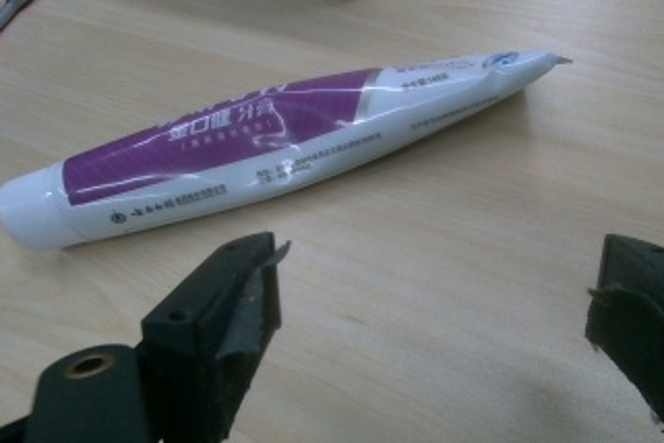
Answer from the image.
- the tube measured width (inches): 1.4
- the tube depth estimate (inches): 6.1
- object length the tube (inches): 7.7
